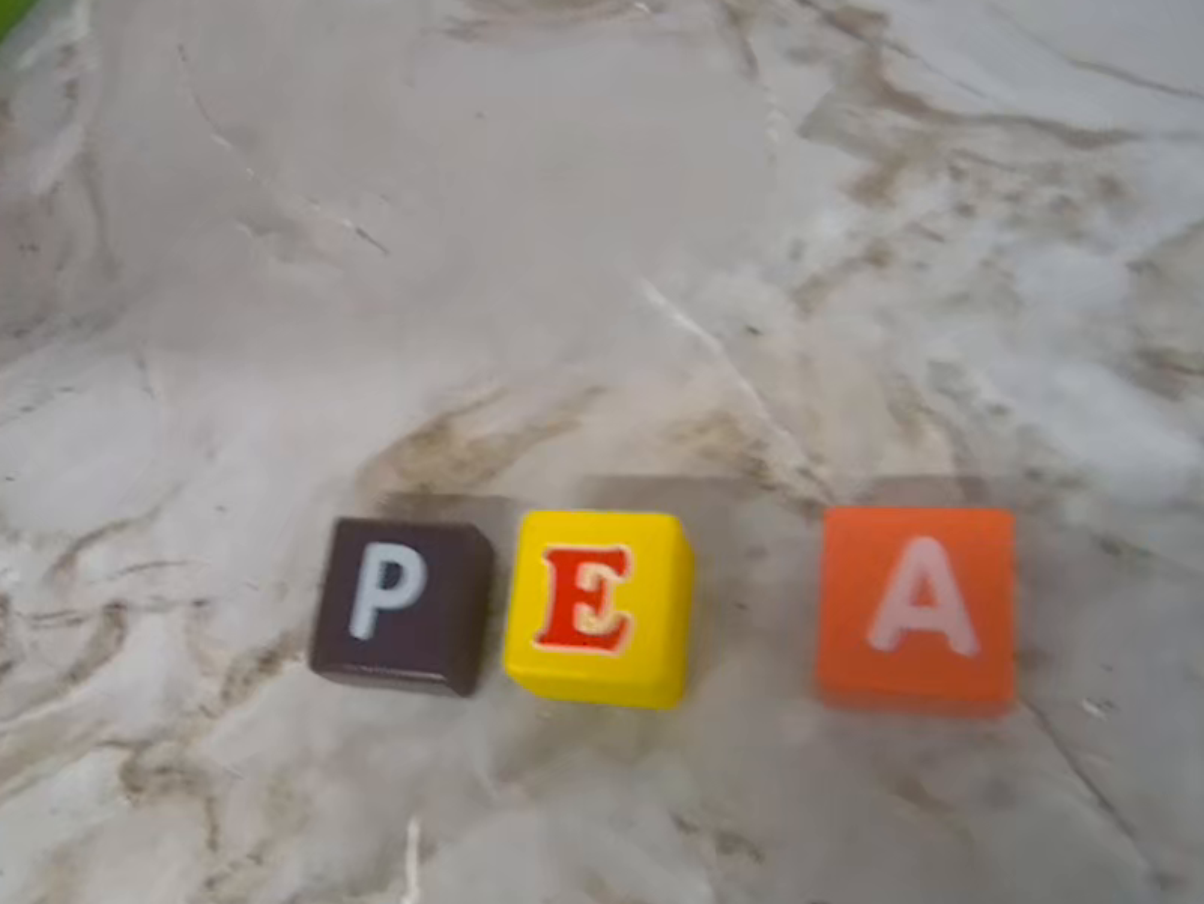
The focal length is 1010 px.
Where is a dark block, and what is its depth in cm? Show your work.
Pixel: (409, 573)
Endpoints: (392, 685), (413, 523)
Apparent span = √((413 - 392)² + (685 - 523)²) = 163 px
True span ≈ 2.9 cm
Distance = focal length · true span / apparent span = 1010 · 2.9 / 163 = 18.0 cm
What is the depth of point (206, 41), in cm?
27.4
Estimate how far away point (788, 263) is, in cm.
20.2
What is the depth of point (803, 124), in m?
0.209
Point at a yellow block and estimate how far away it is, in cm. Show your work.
Pixel: (600, 611)
Endpoints: (511, 597), (692, 614)
Apparent span = √((692 - 511)² + (614 - 597)²) = 182 px
True span ≈ 3.1 cm
Distance = focal length · true span / apparent span = 1010 · 3.1 / 182 = 17.2 cm
